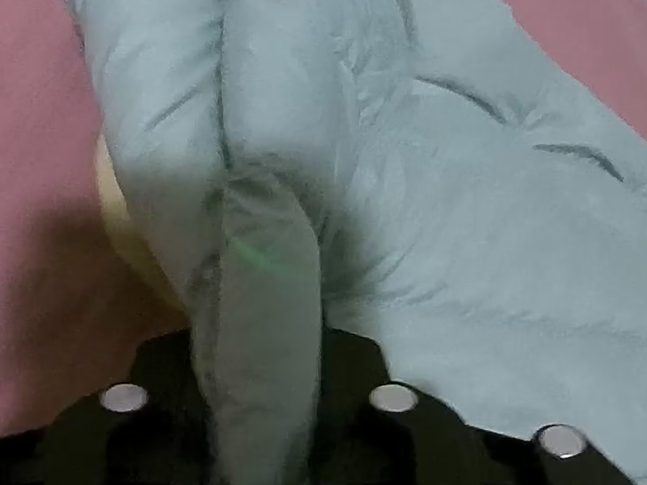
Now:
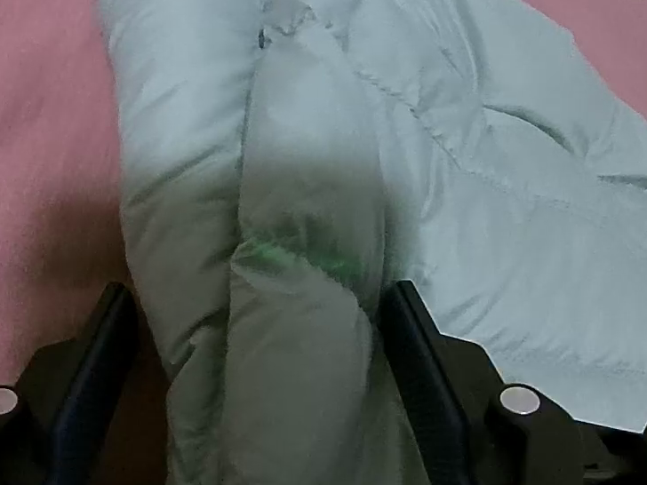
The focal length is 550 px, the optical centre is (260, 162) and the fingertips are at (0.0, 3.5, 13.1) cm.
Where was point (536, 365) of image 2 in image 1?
[449, 315]
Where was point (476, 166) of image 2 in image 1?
[395, 131]
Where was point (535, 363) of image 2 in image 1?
[448, 313]
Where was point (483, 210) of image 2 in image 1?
[406, 176]
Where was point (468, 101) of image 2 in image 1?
[395, 70]
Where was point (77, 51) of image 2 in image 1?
[15, 45]
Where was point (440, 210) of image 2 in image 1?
[359, 165]
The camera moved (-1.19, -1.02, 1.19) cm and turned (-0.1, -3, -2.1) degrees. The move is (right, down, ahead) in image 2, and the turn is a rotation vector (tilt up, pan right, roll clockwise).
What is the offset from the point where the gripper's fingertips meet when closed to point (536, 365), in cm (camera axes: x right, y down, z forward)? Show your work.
In image 1: (449, 315)
Lens distortion: too large to triangulate
Depth by eye ≈ 16.1 cm
Right of the camera ≈ 9.4 cm
Down from the camera ≈ 6.9 cm
Offset = (right, down, depth) - fingertips = (9.4, 6.9, 16.1) - (0.0, 3.5, 13.1) = (9.4, 3.4, 3.0) cm
Would the fingertips close on that exact spot? no
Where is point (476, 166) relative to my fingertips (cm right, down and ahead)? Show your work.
In image 1: (395, 131)
Lens distortion: too large to triangulate
Depth by eye ≈ 18.4 cm
Right of the camera ≈ 7.7 cm
Down from the camera ≈ 0.1 cm
Offset = (right, down, depth) - fingertips = (7.7, 0.1, 18.4) - (0.0, 3.5, 13.1) = (7.7, -3.4, 5.3) cm
Would the fingertips close on that exact spot? no
